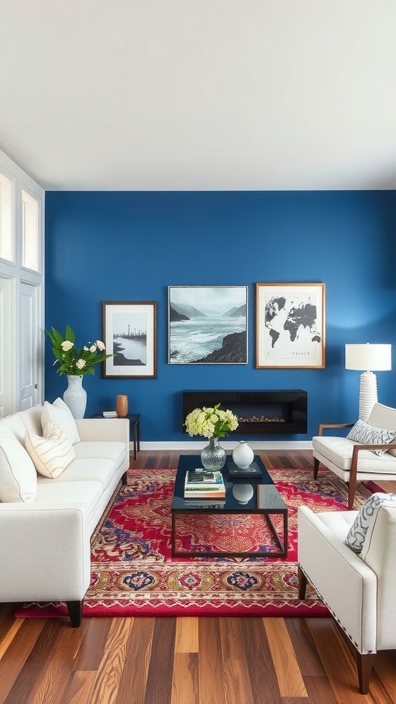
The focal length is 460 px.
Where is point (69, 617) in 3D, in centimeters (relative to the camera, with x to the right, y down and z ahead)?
(-65, 134, 236)

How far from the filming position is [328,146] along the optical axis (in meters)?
4.32

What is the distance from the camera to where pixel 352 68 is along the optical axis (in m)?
3.02

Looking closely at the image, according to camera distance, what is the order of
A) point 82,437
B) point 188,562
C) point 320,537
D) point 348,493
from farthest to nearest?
point 82,437 → point 348,493 → point 188,562 → point 320,537

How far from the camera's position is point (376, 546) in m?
1.82

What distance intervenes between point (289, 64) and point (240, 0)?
68cm

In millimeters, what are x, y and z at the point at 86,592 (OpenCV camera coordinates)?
(-617, 1335, 2580)

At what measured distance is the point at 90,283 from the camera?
18.8 feet

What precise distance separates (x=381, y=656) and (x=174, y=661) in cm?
92

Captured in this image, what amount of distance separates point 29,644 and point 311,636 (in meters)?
1.31

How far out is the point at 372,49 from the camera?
2818mm

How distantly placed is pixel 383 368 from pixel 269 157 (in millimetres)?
2493

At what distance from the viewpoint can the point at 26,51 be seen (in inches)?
112

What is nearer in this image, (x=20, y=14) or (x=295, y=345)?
(x=20, y=14)

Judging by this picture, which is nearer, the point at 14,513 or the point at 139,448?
the point at 14,513

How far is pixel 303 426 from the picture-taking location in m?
5.52

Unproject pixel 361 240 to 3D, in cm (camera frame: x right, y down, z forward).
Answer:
(202, -137, 573)

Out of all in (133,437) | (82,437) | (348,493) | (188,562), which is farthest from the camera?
(133,437)

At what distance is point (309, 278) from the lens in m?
5.75

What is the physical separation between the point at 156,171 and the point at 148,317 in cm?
169

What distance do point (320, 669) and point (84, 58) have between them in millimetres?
3529

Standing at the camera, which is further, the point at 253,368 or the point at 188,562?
the point at 253,368

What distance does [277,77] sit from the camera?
312cm
